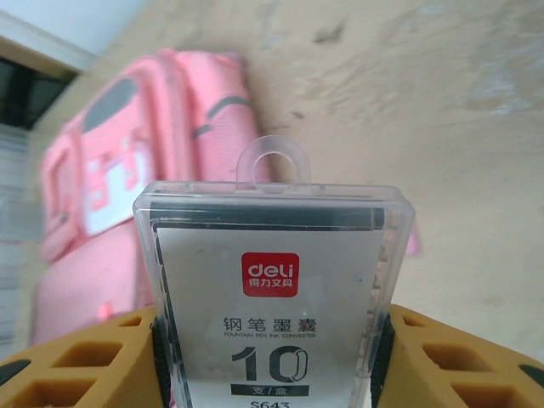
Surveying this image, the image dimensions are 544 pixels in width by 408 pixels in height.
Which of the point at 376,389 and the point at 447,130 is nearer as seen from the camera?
the point at 376,389

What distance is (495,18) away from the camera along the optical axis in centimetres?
21.3

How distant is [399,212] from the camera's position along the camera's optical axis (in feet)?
0.216

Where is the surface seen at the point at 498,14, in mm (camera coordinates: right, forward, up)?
(145, 212, 122)

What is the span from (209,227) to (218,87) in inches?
10.44

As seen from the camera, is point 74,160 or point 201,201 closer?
point 201,201

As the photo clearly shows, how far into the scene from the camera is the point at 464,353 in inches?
2.80

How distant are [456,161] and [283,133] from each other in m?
0.150

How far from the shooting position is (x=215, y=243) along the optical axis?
67mm

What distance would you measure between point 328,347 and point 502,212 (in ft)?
0.566

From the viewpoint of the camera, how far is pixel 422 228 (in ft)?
0.733

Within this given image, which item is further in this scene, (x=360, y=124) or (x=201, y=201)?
(x=360, y=124)

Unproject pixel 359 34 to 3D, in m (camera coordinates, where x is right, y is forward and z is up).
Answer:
(0.071, 0.272, 0.139)

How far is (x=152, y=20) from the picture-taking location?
0.490 m

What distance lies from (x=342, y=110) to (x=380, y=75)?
0.039m

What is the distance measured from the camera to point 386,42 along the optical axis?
25.7cm

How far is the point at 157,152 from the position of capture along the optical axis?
0.311m
